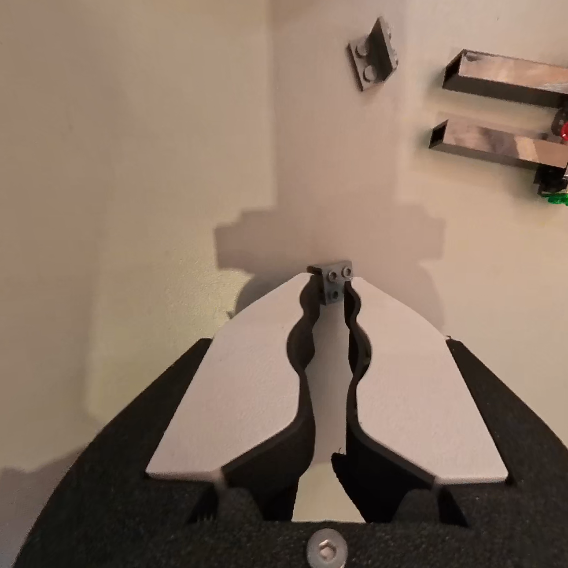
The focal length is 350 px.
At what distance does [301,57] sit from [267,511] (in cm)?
20.4

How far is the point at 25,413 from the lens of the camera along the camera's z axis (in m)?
0.17

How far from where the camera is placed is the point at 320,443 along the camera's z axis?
0.570 ft

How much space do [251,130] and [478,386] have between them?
0.12m

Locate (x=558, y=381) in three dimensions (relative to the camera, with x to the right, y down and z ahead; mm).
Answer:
(143, 51, 163)

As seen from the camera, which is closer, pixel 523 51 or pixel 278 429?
pixel 278 429

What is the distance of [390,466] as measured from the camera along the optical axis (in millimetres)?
62

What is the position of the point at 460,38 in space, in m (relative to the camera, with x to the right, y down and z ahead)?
(0.067, -0.091, 0.131)

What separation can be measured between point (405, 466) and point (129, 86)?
15.0 centimetres

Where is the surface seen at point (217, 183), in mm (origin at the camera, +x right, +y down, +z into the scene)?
(-24, -39, 146)

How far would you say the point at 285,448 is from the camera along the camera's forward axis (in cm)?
6.7

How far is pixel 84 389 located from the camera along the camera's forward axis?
0.17m

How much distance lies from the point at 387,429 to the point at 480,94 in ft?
0.44

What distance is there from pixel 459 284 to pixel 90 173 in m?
0.16

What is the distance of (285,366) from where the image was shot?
85mm

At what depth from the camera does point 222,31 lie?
134 mm

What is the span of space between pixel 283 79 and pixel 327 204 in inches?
1.85

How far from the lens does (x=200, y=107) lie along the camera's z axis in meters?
0.14

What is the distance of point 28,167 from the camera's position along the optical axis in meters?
0.15
